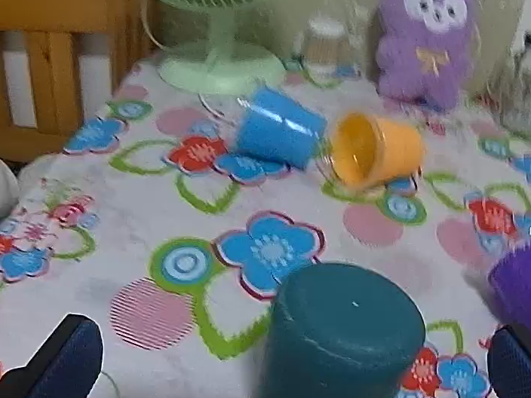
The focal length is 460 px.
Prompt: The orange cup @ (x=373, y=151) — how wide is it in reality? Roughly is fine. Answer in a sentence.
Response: To fit around the orange cup @ (x=373, y=151), the fingers should spread 90mm.

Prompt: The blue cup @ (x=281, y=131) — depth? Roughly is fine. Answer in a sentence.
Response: From the viewpoint of this photo, the blue cup @ (x=281, y=131) is 421mm away.

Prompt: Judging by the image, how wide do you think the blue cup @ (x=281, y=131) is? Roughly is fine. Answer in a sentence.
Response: The real-world width of the blue cup @ (x=281, y=131) is close to 72mm.

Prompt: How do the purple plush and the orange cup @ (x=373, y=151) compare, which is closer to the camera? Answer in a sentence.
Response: Comparing the purple plush and the orange cup @ (x=373, y=151), the smaller distance from the camera belongs to the orange cup.

